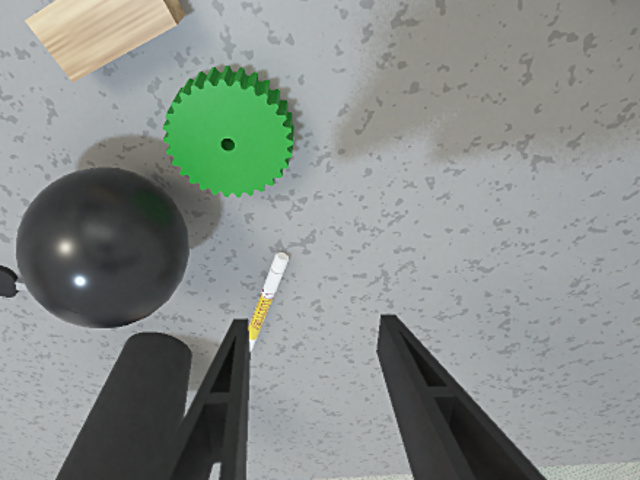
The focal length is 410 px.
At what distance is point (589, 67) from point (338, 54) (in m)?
0.088

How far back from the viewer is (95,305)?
0.459ft

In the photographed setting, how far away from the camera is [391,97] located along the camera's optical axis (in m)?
0.161

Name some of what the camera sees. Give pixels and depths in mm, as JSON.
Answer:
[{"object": "pen", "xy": [267, 295], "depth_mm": 226}, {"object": "ball", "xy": [102, 247], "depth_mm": 135}, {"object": "block", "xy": [105, 21], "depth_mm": 127}, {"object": "gear", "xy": [235, 120], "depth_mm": 151}, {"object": "cup", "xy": [129, 423], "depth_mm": 211}]

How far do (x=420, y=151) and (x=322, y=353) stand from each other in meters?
0.155

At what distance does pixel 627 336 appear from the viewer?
0.265 metres

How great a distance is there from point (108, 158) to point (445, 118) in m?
0.143

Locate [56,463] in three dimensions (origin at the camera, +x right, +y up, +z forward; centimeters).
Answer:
(-28.6, -24.2, 41.9)

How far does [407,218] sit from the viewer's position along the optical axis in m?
0.201

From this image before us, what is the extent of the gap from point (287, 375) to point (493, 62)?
23.0 centimetres

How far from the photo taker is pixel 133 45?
0.433 feet

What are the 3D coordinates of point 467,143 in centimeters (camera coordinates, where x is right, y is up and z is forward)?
(5.9, 3.9, 17.6)

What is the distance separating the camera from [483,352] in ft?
0.905

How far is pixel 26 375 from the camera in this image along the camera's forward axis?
0.298 meters

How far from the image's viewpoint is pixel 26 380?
0.303 metres
